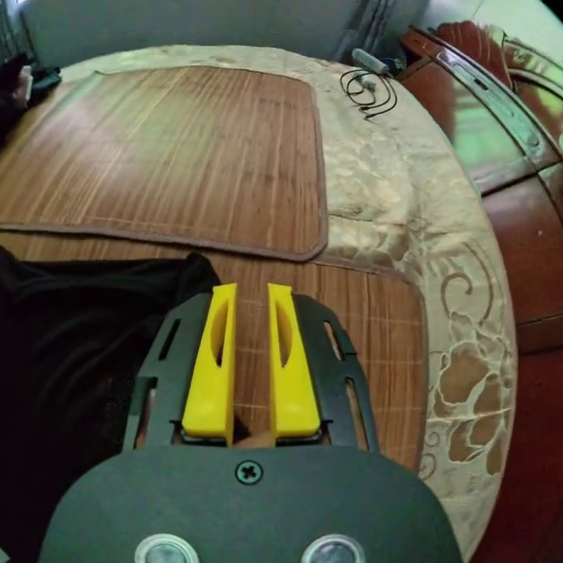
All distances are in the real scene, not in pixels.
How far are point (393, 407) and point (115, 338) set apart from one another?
50.4 cm

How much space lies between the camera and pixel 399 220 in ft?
1.686

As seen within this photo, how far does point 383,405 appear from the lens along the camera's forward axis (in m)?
0.363

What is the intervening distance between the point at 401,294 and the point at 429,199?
0.308 meters

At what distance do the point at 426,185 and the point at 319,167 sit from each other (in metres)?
0.323

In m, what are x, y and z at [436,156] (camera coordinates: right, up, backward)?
(0.509, 0.406, -0.591)

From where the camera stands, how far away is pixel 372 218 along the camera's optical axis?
509 mm

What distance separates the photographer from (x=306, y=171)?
0.518 m

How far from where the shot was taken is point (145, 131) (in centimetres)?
46.5

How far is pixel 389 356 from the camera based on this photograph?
0.400 m

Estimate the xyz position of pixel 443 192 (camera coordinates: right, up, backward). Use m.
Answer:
(0.462, 0.255, -0.539)

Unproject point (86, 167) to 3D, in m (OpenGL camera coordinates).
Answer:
(-0.464, 0.294, -0.393)

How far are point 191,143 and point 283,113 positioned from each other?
31.0cm

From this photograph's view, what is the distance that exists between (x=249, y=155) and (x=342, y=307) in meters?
0.400

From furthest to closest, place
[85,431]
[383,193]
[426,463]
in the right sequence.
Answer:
[383,193] → [426,463] → [85,431]

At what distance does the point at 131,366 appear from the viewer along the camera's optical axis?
286mm

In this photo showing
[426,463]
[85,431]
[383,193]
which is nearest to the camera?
[85,431]

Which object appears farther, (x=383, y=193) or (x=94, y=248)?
(x=383, y=193)

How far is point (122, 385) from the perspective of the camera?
275 millimetres

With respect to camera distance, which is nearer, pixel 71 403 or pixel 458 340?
pixel 71 403

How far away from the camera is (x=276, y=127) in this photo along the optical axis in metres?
0.561

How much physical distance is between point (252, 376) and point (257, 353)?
36 millimetres
